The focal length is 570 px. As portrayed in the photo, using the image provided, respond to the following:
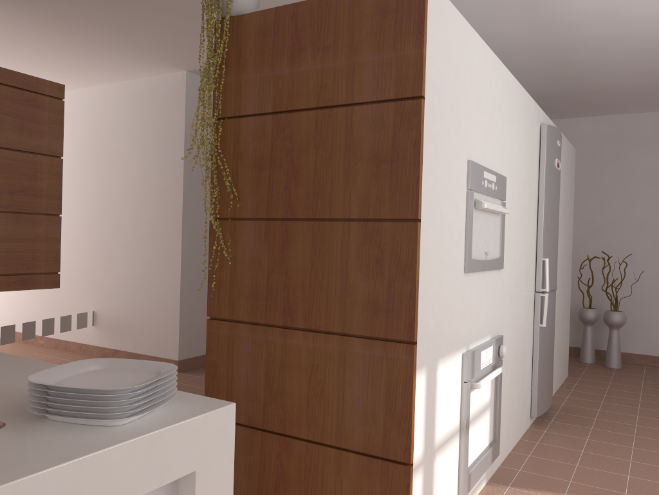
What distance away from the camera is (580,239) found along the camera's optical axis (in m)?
5.96

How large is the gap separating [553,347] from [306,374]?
2436mm

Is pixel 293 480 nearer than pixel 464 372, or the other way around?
pixel 293 480

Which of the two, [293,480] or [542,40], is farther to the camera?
[542,40]

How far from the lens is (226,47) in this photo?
2.22 meters

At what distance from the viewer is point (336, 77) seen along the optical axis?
2.02 metres

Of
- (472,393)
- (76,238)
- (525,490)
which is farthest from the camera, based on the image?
(76,238)

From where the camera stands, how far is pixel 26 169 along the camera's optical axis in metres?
3.18

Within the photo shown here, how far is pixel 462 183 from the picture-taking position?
7.36 ft

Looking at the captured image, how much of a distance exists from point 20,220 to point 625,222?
5.36 metres

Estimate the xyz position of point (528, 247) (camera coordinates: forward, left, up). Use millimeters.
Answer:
(3391, -1184, -2)

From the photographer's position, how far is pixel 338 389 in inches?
78.9

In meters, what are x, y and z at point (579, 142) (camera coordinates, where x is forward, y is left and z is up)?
(5.97, -2.62, 1.09)

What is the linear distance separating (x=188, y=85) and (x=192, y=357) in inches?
90.1

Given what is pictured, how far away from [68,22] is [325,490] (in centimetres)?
333

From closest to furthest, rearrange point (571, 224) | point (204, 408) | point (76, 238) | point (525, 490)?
point (204, 408) → point (525, 490) → point (571, 224) → point (76, 238)

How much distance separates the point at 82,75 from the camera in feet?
16.3

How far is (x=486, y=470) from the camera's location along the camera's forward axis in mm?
2607

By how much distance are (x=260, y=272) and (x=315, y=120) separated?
23.7 inches

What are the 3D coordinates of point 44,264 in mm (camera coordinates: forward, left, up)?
(3288, 1645, -98)

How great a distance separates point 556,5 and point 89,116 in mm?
4118

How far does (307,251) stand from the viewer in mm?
2070
